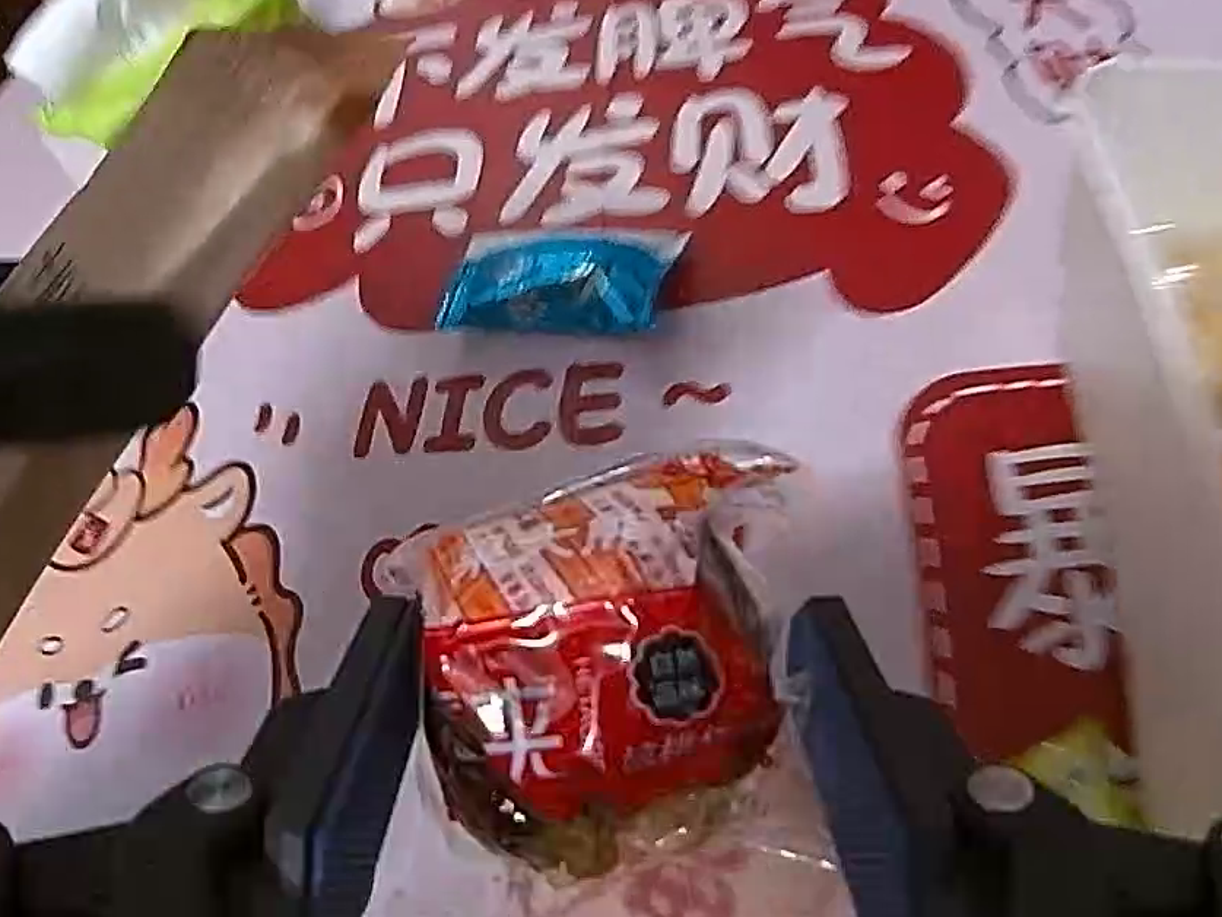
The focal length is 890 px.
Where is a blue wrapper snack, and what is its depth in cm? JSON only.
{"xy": [561, 292], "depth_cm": 29.3}
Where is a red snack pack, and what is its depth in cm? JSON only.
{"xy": [605, 665], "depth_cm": 9.5}
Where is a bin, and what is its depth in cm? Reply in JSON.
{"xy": [1159, 431], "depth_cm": 17.1}
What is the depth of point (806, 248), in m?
0.309
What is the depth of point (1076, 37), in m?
0.358
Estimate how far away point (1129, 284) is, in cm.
18.3
